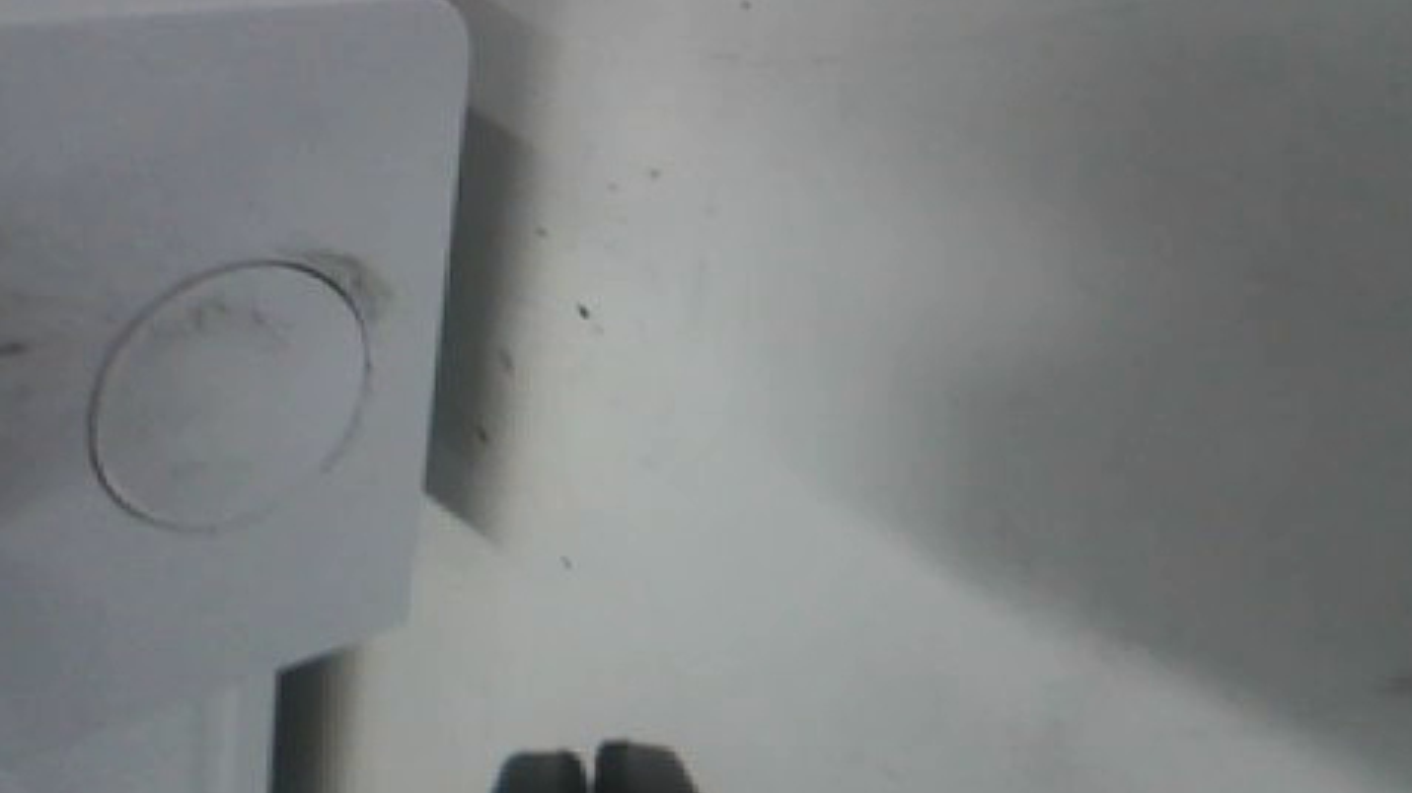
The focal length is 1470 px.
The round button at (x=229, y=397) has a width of 3.5cm.
